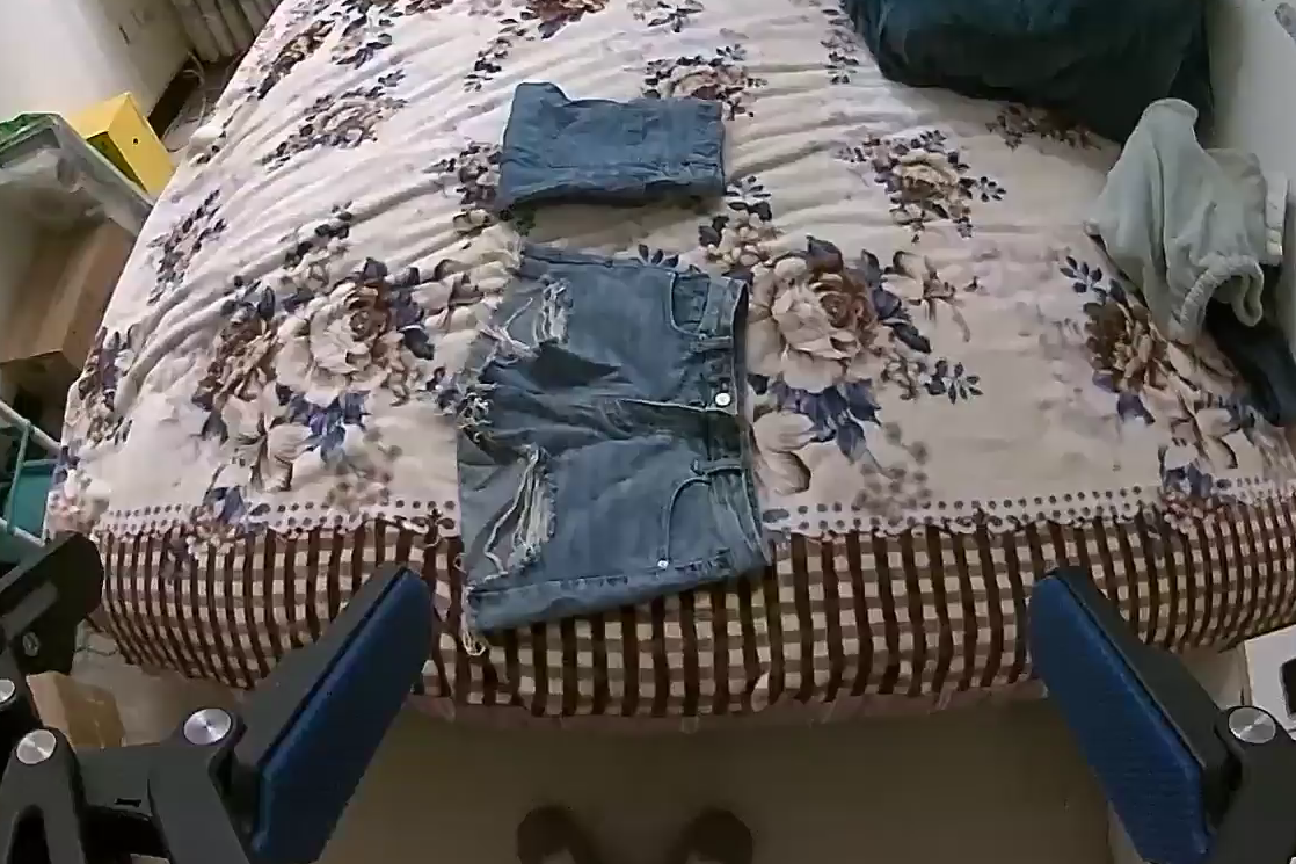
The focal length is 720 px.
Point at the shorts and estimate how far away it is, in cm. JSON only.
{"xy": [614, 437], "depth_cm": 75.4}
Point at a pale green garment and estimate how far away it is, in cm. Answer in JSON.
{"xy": [1188, 229], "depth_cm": 81.2}
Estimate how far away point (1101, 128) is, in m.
1.05
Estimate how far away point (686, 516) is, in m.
0.71
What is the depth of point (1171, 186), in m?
0.84
